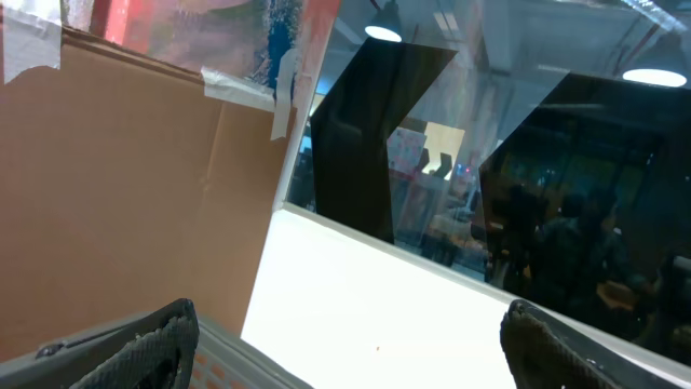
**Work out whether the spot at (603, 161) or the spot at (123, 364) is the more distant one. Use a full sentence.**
Of the spot at (603, 161) and the spot at (123, 364), the more remote from the camera is the spot at (603, 161).

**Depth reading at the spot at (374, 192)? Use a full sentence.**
Seen from the camera, the spot at (374, 192) lies at a depth of 79.2 cm.

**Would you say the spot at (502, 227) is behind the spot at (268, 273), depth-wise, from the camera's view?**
no

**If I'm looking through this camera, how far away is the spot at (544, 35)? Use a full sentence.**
The depth of the spot at (544, 35) is 63.6 cm.

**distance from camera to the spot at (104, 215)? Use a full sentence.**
Looking through the camera, the spot at (104, 215) is about 49.8 cm away.

